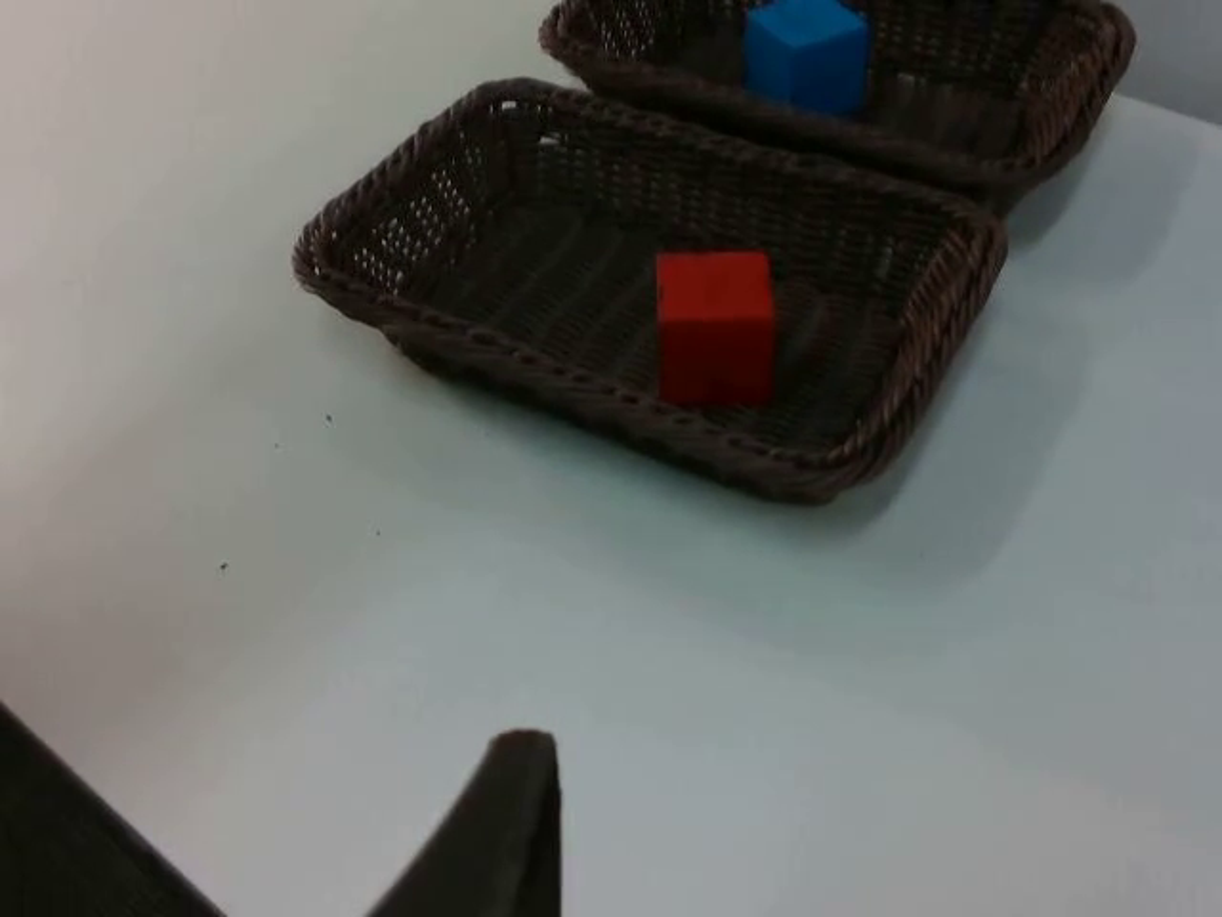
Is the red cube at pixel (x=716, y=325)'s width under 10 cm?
yep
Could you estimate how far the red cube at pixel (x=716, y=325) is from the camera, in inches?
19.4
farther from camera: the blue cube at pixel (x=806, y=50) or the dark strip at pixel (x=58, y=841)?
blue cube
